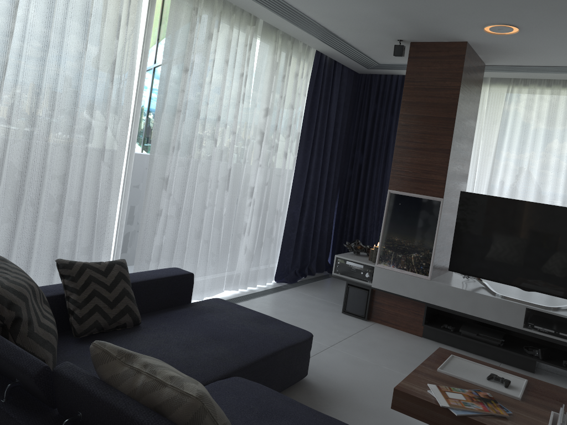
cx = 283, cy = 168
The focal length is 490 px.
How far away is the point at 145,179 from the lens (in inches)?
153

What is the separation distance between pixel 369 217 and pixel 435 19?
9.47 feet

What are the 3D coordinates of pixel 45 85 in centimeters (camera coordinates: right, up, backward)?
(-144, 50, -295)

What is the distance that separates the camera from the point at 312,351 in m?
3.52

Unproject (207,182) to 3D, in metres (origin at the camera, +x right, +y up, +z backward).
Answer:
(-0.64, -0.12, -4.12)

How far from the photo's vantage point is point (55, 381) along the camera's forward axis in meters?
1.50

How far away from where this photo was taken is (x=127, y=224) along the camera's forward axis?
3.79 meters

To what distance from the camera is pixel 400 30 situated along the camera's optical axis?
162 inches

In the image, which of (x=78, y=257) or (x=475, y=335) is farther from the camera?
(x=475, y=335)

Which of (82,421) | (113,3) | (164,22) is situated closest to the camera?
(82,421)

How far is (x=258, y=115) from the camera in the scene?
4657 millimetres

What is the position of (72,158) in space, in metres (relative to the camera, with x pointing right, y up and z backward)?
(-1.37, 0.07, -3.17)

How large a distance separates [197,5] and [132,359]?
115 inches

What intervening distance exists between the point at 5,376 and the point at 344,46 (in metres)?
4.06

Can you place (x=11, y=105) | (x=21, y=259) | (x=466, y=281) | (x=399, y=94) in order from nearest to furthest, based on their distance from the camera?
(x=11, y=105), (x=21, y=259), (x=466, y=281), (x=399, y=94)

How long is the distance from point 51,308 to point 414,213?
297cm

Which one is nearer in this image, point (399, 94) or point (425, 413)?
point (425, 413)

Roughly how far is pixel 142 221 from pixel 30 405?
211 centimetres

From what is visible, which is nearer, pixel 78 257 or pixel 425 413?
pixel 425 413

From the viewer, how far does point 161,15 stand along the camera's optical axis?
3793mm

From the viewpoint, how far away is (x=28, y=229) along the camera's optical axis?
296cm

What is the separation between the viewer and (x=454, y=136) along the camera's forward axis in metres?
4.21

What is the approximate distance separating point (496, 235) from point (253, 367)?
253cm
